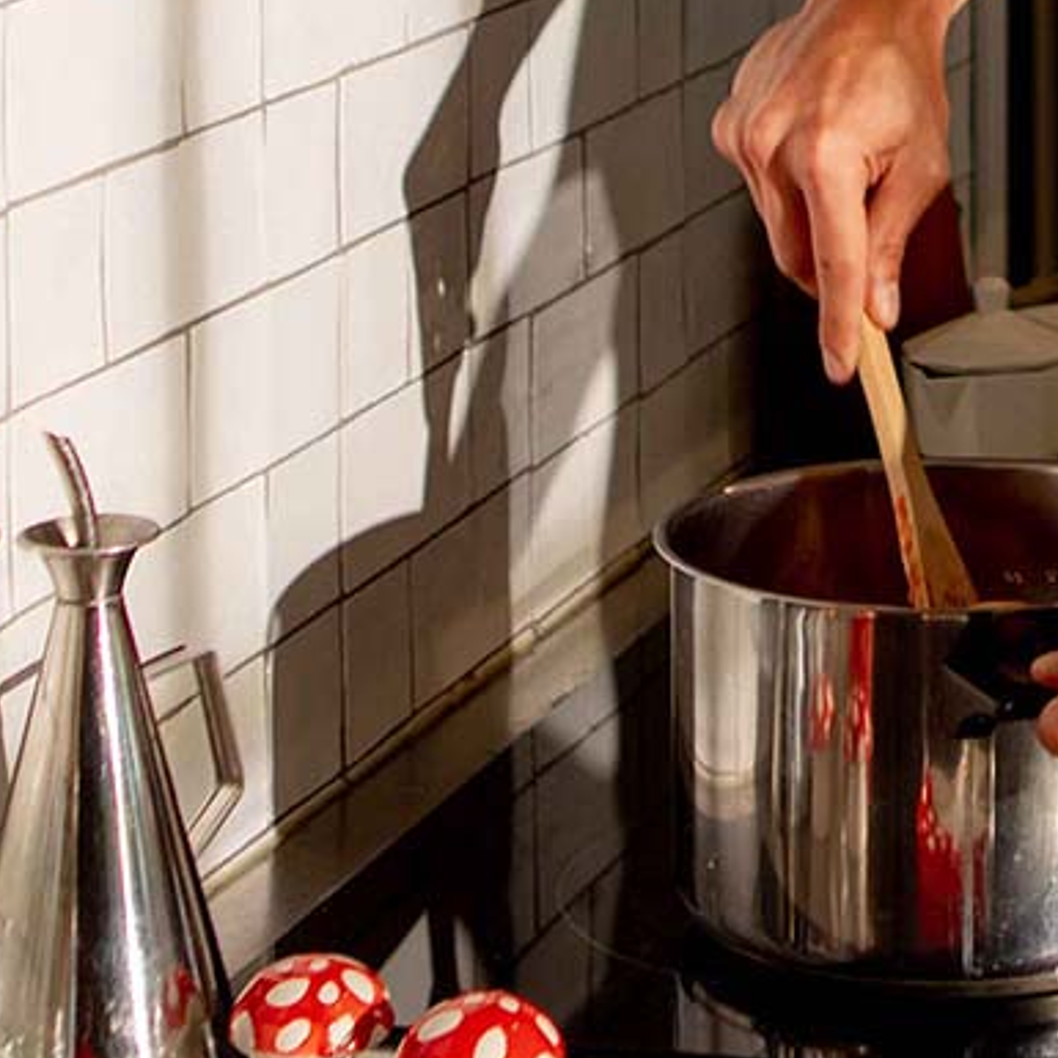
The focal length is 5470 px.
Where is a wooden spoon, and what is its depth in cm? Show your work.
Location: (910, 487)
Edge pixels: (864, 320), (946, 608)
Span in the image = √((946 - 864)² + (608 - 320)²) = 299 px
Real span ≈ 11.0 cm
Depth = focal length · real span / span in the image = 5470 · 11.0 / 299 = 201.2 cm
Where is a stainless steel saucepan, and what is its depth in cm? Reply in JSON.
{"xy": [921, 729], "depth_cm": 188.1}
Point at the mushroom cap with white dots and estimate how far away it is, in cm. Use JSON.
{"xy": [479, 1051], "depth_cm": 173.2}
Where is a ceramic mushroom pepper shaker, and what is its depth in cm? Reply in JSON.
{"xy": [309, 1053], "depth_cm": 176.1}
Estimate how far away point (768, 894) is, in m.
1.958
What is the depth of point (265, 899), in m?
2.059
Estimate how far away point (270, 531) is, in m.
2.090
